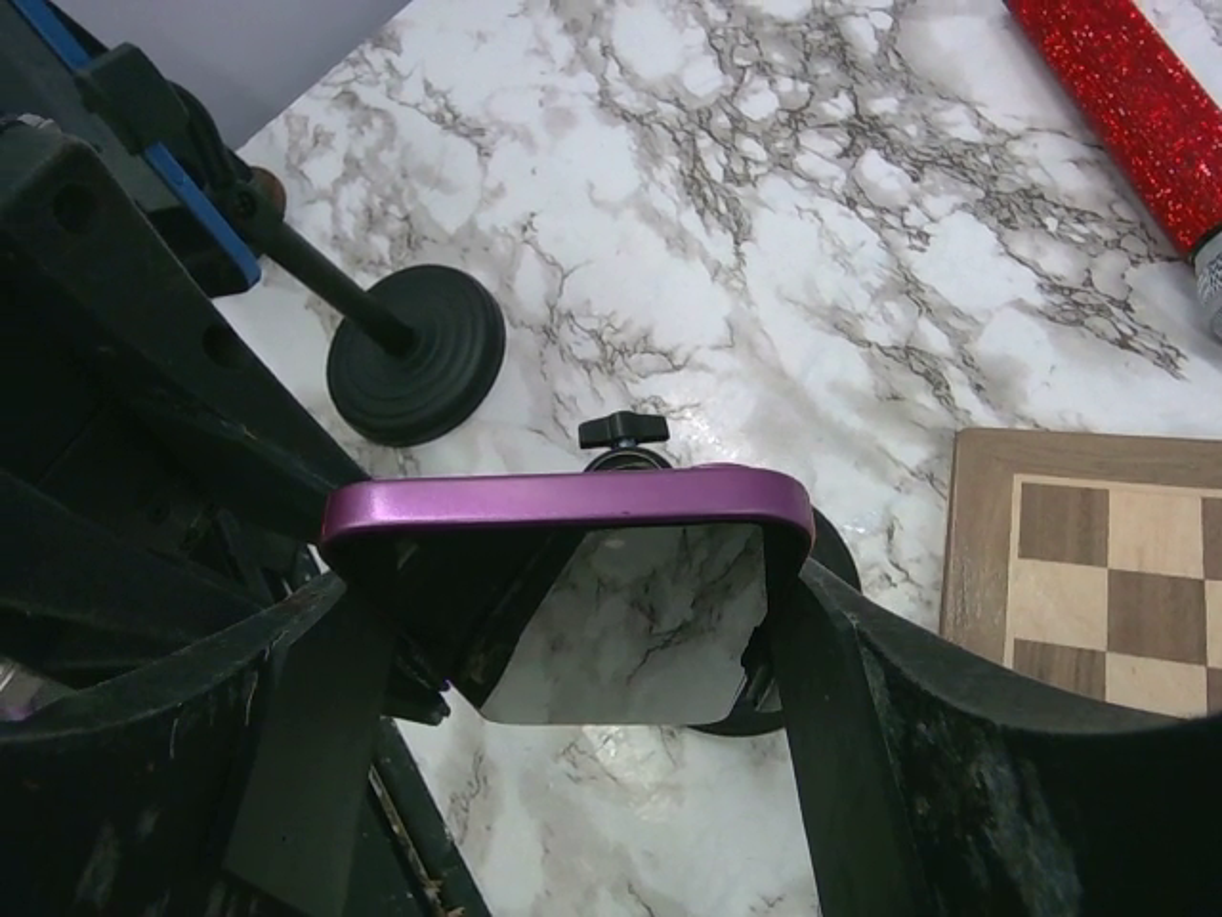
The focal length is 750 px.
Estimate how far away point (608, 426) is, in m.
0.188
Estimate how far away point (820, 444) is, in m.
0.350
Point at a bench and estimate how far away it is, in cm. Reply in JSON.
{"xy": [766, 230], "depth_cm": 39.8}
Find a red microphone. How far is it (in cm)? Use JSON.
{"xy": [1117, 88], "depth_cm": 32.9}
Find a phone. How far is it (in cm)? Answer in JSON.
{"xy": [566, 507], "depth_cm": 9.9}
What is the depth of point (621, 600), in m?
0.131
